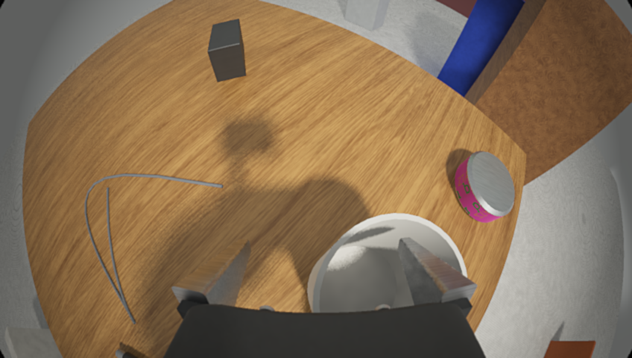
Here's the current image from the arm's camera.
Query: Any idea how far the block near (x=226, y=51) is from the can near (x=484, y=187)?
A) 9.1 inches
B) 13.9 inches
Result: B
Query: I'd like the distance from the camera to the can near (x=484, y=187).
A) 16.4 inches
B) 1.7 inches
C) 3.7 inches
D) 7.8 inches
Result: D
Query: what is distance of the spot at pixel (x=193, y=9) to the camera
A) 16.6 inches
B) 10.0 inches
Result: A
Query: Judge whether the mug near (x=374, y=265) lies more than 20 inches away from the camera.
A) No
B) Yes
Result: A
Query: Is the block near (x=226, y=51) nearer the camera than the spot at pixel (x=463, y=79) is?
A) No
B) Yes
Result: B
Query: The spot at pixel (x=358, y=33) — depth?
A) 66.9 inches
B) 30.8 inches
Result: A
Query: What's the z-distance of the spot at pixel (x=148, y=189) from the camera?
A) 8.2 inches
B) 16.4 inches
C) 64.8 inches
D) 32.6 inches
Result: A
